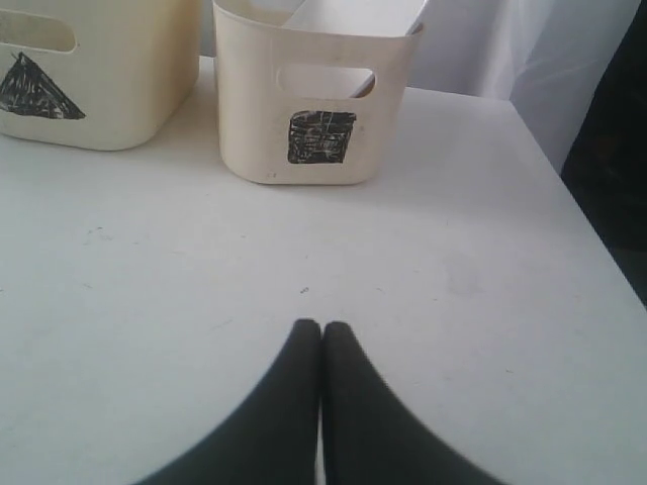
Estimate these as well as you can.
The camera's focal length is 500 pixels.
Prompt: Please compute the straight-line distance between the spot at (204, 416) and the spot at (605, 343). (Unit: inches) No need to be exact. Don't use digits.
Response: eleven inches

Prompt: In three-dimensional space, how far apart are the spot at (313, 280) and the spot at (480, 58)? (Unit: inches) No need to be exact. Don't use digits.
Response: twenty-three inches

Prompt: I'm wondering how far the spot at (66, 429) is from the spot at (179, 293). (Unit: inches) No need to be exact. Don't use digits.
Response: four inches

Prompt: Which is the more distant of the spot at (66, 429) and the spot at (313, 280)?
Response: the spot at (313, 280)

